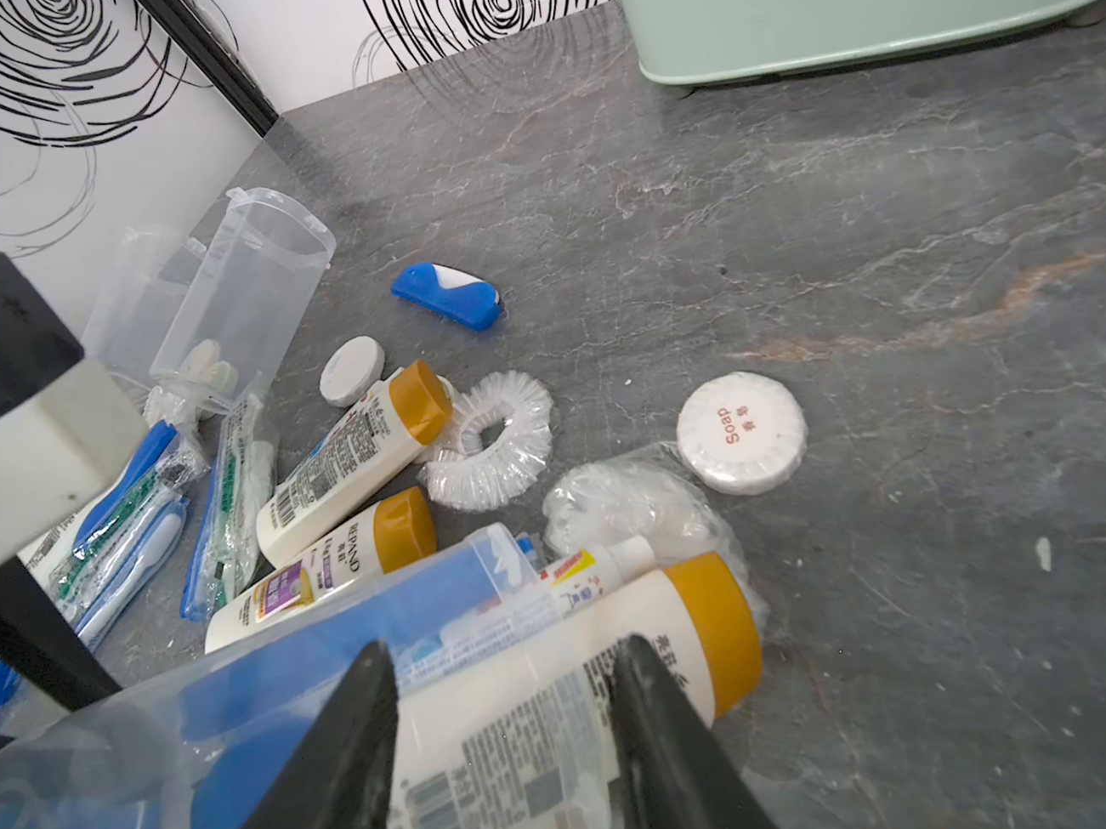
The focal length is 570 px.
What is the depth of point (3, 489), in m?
0.098
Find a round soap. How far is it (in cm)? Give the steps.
Pixel: (743, 431)
Endpoints: (741, 371), (741, 494)
Apparent size = 494 - 371 = 123 px
Actual size ≈ 4.5 cm
Distance from the camera = focal length * actual size / apparent size = 570 * 4.5 / 123 = 20.9 cm
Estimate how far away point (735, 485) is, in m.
0.207
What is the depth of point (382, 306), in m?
0.401
